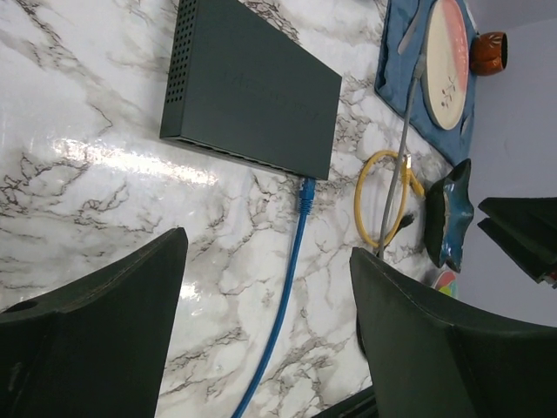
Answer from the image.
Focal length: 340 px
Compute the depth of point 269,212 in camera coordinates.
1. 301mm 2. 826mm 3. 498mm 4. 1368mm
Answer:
1. 301mm
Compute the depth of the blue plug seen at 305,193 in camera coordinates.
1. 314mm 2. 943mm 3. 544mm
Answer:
1. 314mm
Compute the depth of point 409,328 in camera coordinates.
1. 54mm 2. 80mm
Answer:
2. 80mm
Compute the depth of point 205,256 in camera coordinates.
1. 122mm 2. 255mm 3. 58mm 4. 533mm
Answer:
2. 255mm
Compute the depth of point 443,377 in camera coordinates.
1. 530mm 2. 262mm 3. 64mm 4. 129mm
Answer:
3. 64mm
